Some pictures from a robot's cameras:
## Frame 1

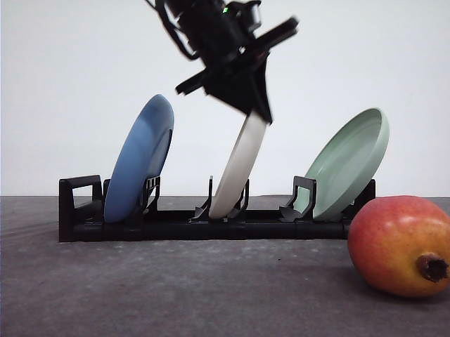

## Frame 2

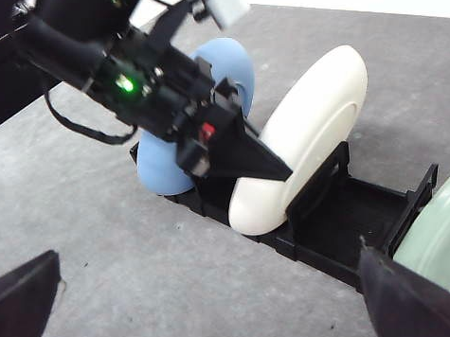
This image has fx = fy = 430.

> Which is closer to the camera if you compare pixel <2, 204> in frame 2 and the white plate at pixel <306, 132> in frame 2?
white plate at pixel <306, 132> in frame 2
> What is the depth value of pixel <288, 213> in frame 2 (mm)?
399
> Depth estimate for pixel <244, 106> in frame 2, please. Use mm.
512
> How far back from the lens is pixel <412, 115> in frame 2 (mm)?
549
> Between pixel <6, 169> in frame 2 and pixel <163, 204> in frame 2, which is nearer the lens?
pixel <163, 204> in frame 2
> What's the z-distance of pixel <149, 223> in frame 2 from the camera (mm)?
540
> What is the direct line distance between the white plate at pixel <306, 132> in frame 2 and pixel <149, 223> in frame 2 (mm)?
274
